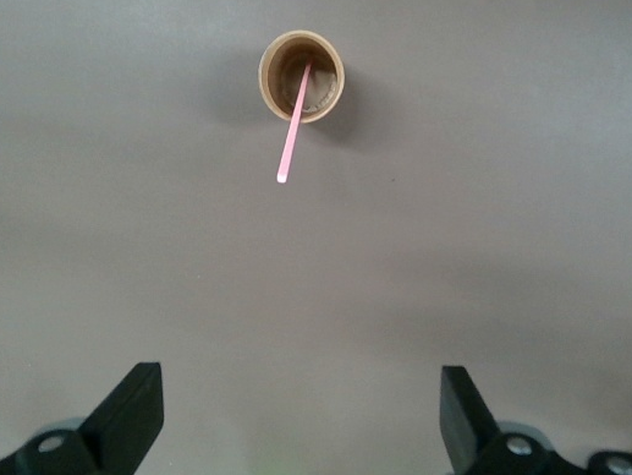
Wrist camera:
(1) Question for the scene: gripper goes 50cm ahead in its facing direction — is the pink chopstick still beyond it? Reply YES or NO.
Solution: NO
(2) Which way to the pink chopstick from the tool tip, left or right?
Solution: left
